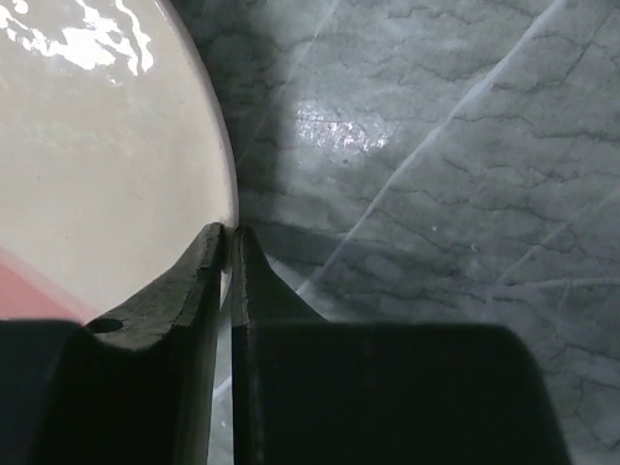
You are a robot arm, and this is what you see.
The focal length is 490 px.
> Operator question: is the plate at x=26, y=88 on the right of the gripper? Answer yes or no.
no
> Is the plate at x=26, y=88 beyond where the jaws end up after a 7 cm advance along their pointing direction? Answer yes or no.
no
